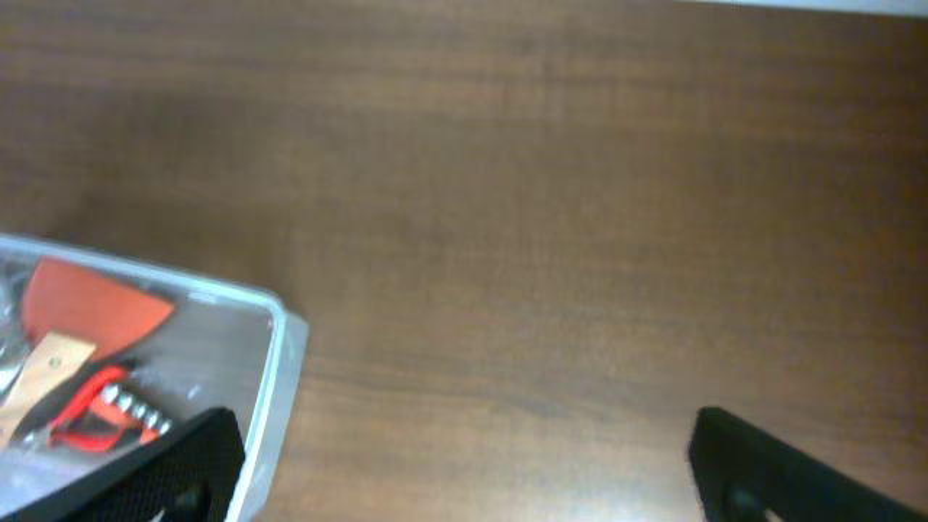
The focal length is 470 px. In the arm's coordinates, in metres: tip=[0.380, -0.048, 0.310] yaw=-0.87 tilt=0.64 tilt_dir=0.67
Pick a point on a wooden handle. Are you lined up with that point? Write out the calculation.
Wooden handle: at (63, 353)
Going straight down, the gripper lands at: (452, 377)
Error right in the image: about -0.310 m
Error up in the image: about 0.017 m
Image right, in the arm's axes = (cos(yaw), sin(yaw)) = (cos(-0.87), sin(-0.87)) = (0.645, -0.764)
Image up, in the arm's axes = (-sin(yaw), cos(yaw)) = (0.764, 0.645)
Move = error right * image right + error up * image up = -0.310 * (0.645, -0.764) + 0.017 * (0.764, 0.645) = (-0.187, 0.248) m
Goal = tip + move = (0.380, -0.048) + (-0.187, 0.248) = (0.193, 0.200) m
Distance to move = sqrt((-0.187)^2 + 0.248^2) = 0.311 m
Lined up (within 0.02 m)? 0.311 >= 0.02, so no
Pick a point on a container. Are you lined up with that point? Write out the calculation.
Container: at (224, 353)
Going straight down, the gripper lands at: (452, 377)
Error right in the image: about -0.201 m
Error up in the image: about 0.019 m
Image right, in the arm's axes = (cos(yaw), sin(yaw)) = (cos(-0.87), sin(-0.87)) = (0.645, -0.764)
Image up, in the arm's axes = (-sin(yaw), cos(yaw)) = (0.764, 0.645)
Move = error right * image right + error up * image up = -0.201 * (0.645, -0.764) + 0.019 * (0.764, 0.645) = (-0.115, 0.166) m
Goal = tip + move = (0.380, -0.048) + (-0.115, 0.166) = (0.265, 0.118) m
Distance to move = sqrt((-0.115)^2 + 0.166^2) = 0.202 m
Lined up (within 0.02 m)? 0.202 >= 0.02, so no
